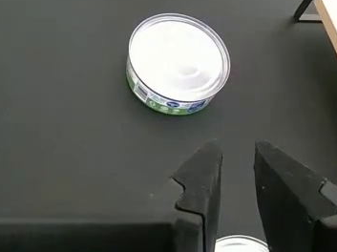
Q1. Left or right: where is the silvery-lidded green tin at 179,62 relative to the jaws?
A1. left

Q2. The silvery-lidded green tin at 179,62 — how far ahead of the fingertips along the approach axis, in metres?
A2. 0.149m

